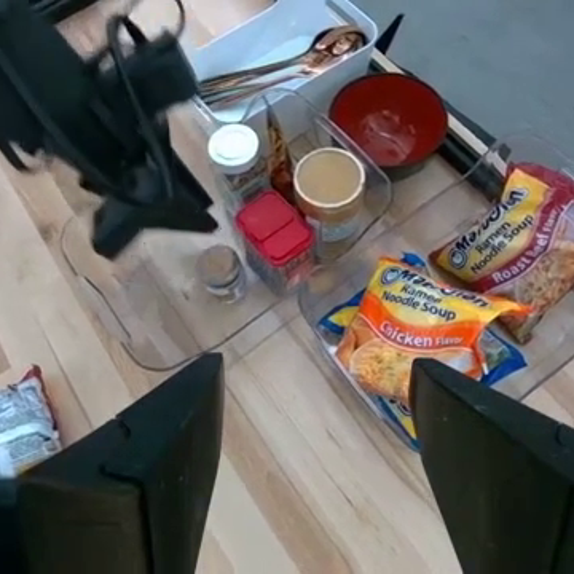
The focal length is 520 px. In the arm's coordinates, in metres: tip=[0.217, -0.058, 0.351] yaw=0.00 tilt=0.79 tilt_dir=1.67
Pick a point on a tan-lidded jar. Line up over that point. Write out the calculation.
Tan-lidded jar: at (329, 177)
Spot straight below the gripper: (326, 489)
Gap right in the image ≈ 0.012 m
Gap up in the image ≈ 0.234 m
Image right, in the arm's axes = (cos(yaw), sin(yaw)) = (cos(0.00), sin(0.00)) = (1.000, 0.000)
Image up, in the arm's axes = (-sin(yaw), cos(yaw)) = (0.000, 1.000)
Move = gap right · image right + gap up · image up = 0.012 · (1.000, 0.000) + 0.234 · (0.000, 1.000) = (0.012, 0.234) m
New position = tip + move = (0.217, -0.058) + (0.012, 0.234) = (0.229, 0.176) m
Length of the move = √(0.012² + 0.234²) = 0.234 m
Lined up to begin with (within 0.02 m)? 0.234 ≥ 0.02, so no
